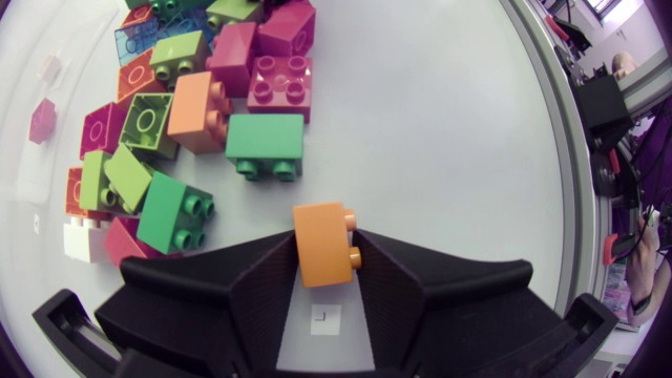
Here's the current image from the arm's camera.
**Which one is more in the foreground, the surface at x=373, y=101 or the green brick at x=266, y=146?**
The closer one is the green brick at x=266, y=146.

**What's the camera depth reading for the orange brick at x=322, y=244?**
0.089 m from the camera.

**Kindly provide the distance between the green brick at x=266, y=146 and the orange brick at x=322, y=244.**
Roughly 0.044 m.

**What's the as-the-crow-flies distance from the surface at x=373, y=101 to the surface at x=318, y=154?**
About 0.047 m.

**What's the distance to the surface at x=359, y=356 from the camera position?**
Its depth is about 0.102 m.

